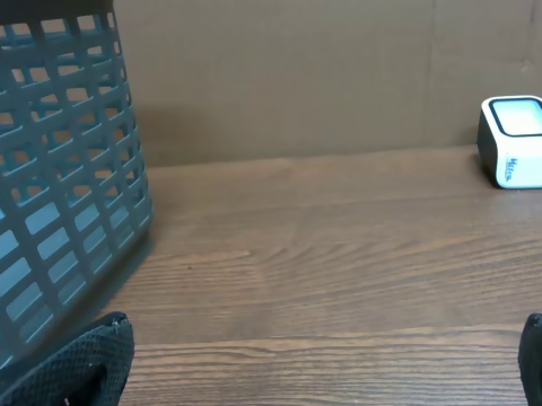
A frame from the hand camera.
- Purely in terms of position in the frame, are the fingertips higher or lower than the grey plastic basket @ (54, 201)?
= lower
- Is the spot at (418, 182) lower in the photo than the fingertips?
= no
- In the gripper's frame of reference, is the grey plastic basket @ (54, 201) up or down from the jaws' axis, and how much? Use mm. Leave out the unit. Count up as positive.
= -41
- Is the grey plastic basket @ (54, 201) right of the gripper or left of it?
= left
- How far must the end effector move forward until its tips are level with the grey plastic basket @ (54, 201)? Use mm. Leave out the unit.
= 165
